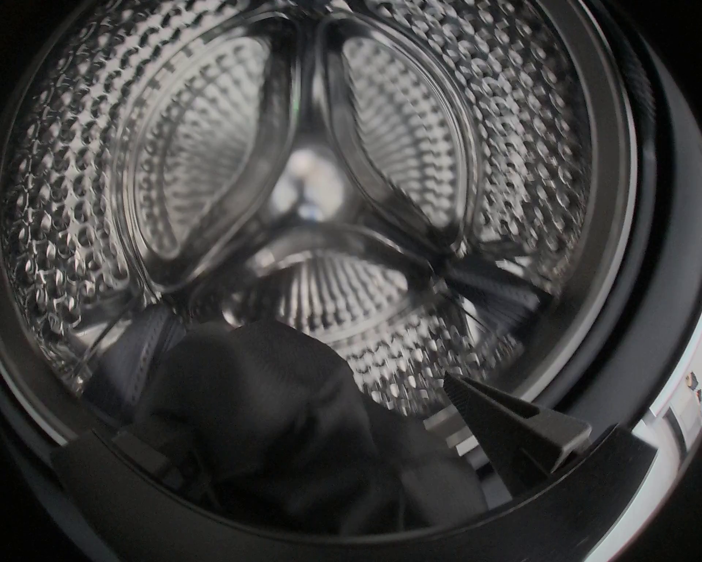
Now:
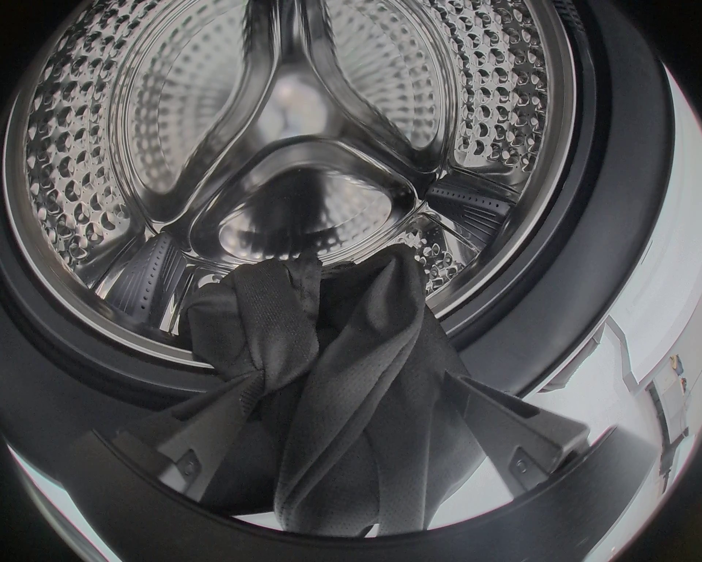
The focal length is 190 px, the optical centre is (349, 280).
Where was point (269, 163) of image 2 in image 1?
[280, 239]
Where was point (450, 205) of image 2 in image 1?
[472, 290]
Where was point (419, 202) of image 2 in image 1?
[436, 279]
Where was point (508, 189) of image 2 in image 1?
[535, 274]
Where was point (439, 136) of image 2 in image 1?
[458, 212]
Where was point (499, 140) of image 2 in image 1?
[526, 219]
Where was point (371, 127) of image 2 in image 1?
[388, 207]
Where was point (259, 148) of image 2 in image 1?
[270, 223]
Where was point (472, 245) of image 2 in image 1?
[493, 333]
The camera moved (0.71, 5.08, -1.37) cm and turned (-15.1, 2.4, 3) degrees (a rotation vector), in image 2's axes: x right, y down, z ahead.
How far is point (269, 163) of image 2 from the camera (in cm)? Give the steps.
In image 1: (280, 239)
Lens distortion: too large to triangulate
Depth by eye ≈ 20.4 cm
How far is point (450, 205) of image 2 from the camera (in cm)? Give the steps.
In image 1: (472, 290)
Lens distortion: too large to triangulate
Depth by eye ≈ 23.8 cm
